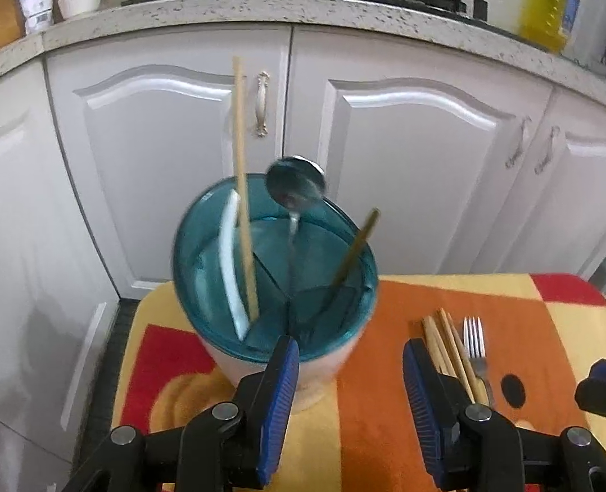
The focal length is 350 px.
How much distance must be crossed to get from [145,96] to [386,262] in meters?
0.587

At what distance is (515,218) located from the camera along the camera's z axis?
25.28 inches

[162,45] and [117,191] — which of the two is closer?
[162,45]

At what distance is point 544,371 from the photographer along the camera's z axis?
27.5cm

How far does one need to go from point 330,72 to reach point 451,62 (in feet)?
0.614

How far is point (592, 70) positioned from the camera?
0.768m

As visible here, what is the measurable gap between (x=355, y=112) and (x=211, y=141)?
24.4 centimetres

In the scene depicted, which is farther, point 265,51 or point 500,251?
point 500,251

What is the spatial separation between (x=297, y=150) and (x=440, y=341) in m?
0.394

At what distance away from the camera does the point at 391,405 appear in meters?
0.258

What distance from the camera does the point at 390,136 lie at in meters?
0.542

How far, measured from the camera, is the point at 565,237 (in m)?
0.671

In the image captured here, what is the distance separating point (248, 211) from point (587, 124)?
65.4 cm

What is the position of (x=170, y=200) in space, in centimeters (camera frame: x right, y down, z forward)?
(-26.4, -9.2, 64.7)

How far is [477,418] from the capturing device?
0.224 ft

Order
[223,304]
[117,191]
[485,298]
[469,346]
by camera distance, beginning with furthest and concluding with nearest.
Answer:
[117,191] > [485,298] > [469,346] > [223,304]

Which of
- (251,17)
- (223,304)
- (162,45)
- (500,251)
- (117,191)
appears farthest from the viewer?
(500,251)

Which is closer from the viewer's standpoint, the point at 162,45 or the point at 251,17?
the point at 251,17

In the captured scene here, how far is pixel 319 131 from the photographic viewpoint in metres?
0.544

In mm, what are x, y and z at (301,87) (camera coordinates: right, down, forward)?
(-9, -243, 493)

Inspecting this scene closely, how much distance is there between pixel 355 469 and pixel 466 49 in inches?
20.89

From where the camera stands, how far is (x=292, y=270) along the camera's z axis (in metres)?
0.251

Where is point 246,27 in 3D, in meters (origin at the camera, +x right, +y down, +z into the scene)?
(-0.091, -0.313, 0.423)
